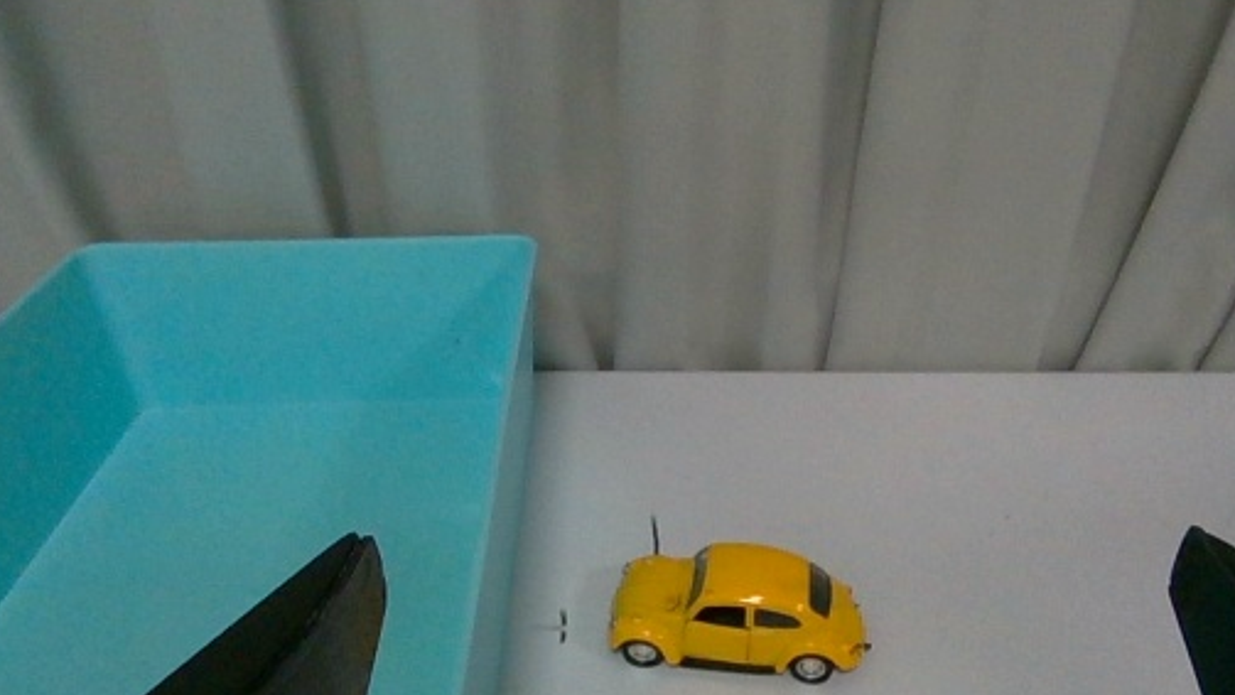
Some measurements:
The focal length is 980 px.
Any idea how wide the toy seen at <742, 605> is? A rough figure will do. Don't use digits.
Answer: Five centimetres
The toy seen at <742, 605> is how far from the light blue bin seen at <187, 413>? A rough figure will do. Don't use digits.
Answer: Thirty-four centimetres
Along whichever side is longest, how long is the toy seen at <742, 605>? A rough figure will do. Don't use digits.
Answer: Ten centimetres
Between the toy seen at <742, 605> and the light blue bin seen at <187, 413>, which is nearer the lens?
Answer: The toy
